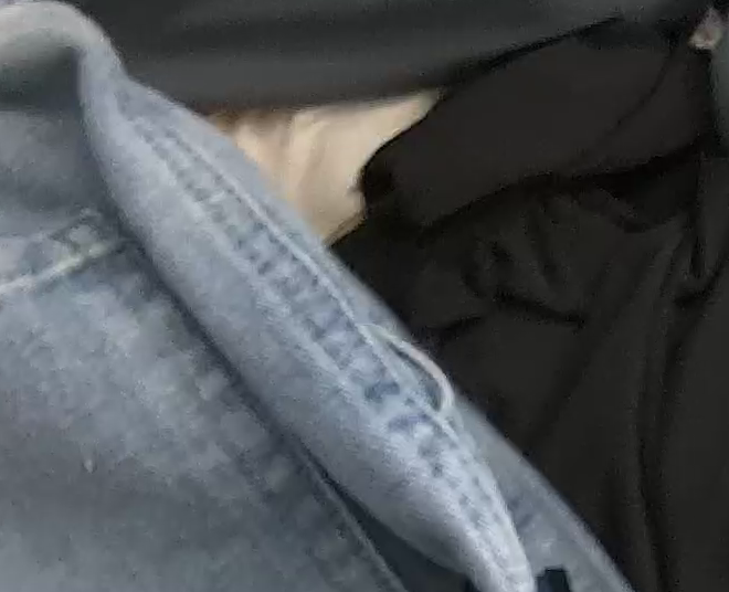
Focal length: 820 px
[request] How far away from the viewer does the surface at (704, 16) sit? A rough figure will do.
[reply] 34cm
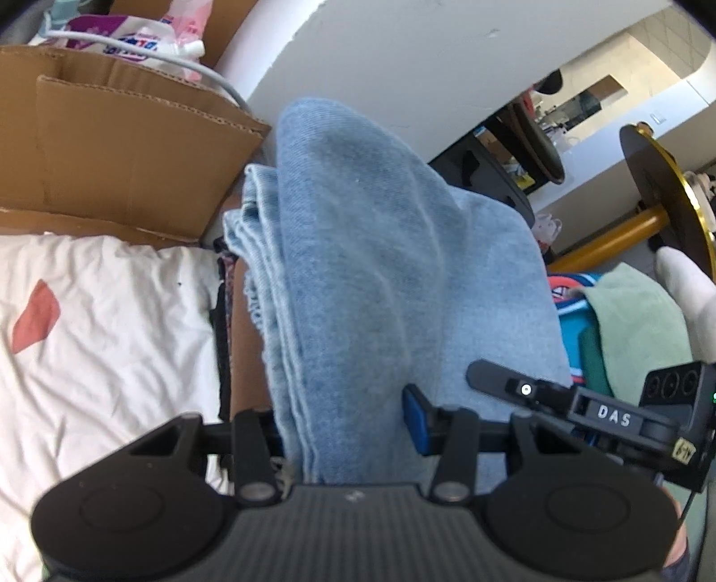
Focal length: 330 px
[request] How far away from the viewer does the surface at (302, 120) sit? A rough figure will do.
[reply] 11cm
